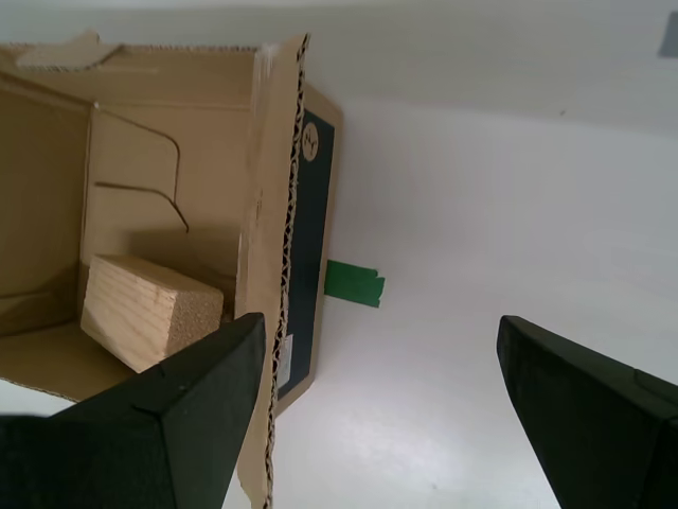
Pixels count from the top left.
Q1. Give me the range from the camera to the point at (259, 99). Roughly is fine. Tell me briefly.
A1. Looks like 17 centimetres.

Q2. Depth estimate for the point at (116, 262), please. Roughly is fine. Tell me briefly.
A2. I'd estimate 29 centimetres.

Q3. which one closer to camera, the point at (449, 255) or the point at (188, 417)? Tell me briefly.
A3. Going with the point at (188, 417).

Q4. Can you estimate how far the point at (116, 262) is from the point at (259, 99)? Roughly is fine. Tell me briefly.
A4. ~19 centimetres

